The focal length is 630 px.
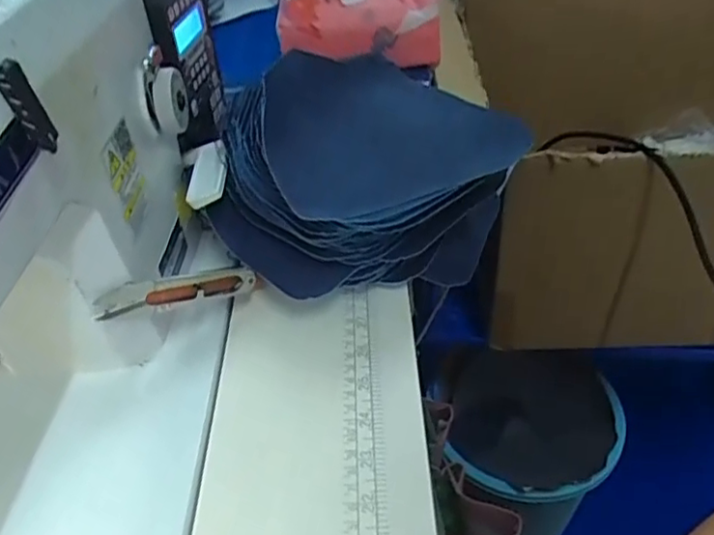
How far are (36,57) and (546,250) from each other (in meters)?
0.54

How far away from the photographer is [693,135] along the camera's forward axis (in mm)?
998

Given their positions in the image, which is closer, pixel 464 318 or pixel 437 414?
pixel 437 414

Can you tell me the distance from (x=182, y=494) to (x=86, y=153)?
0.18 m

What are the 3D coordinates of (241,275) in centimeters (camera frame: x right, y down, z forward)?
(-7.8, 0.6, 42.5)

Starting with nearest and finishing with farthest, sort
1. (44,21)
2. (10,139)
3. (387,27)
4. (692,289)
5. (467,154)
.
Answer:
(10,139)
(44,21)
(467,154)
(692,289)
(387,27)

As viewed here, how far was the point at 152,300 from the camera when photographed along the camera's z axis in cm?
38.2

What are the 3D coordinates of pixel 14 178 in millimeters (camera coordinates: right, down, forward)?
(-137, -36, 252)

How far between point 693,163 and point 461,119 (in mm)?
206

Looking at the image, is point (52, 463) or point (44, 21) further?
point (52, 463)

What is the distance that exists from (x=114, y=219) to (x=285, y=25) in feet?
1.36

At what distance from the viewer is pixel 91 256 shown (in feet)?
1.12

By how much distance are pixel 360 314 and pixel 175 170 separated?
0.601 ft

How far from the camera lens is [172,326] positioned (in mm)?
438

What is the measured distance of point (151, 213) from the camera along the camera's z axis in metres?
0.41

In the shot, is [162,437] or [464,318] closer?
[162,437]

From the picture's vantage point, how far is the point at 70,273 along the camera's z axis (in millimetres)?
338

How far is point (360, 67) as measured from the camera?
1.764 feet

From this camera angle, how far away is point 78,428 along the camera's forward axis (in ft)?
1.22

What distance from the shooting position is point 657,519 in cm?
101.2

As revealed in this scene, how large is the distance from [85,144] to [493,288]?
1.701ft

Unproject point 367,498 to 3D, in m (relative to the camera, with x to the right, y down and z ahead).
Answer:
(0.005, 0.117, 0.320)

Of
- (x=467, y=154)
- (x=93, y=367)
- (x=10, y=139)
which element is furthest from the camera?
(x=467, y=154)
